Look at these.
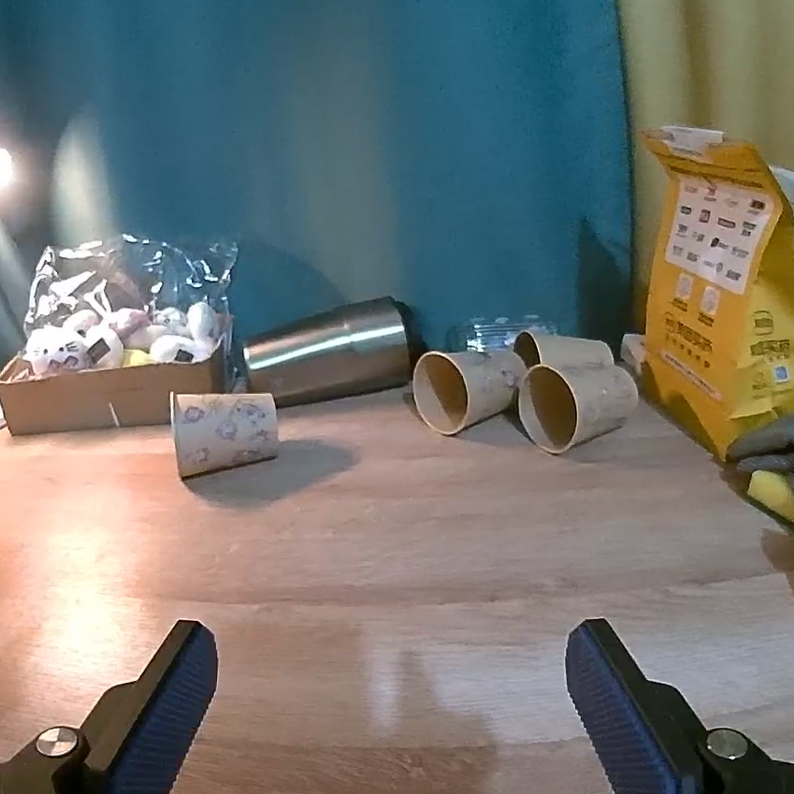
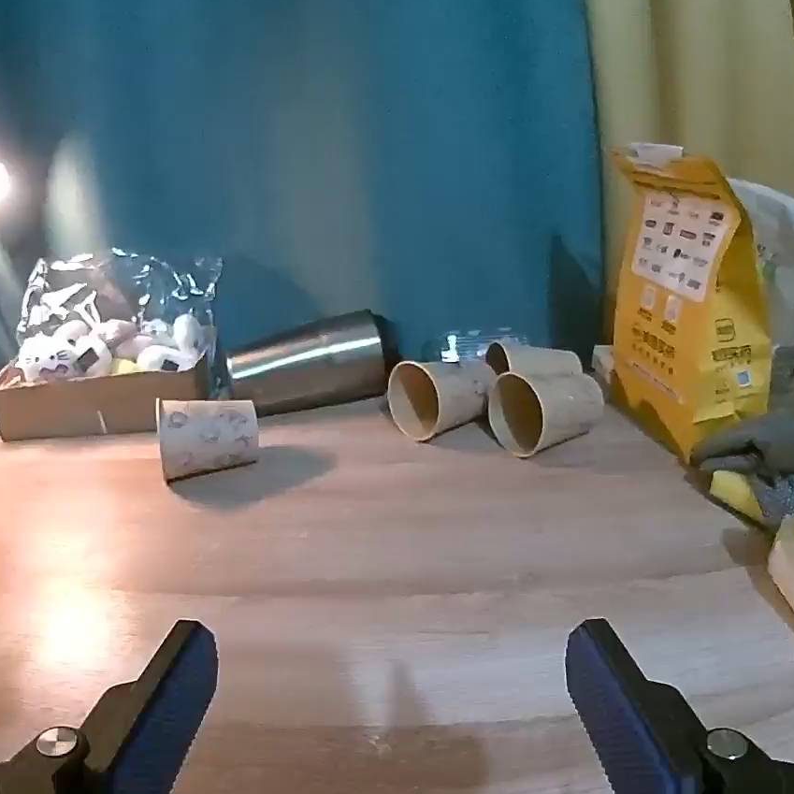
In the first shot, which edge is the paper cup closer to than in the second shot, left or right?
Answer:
left
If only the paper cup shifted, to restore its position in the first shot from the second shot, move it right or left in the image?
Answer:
left
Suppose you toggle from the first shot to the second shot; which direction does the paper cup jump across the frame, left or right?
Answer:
right
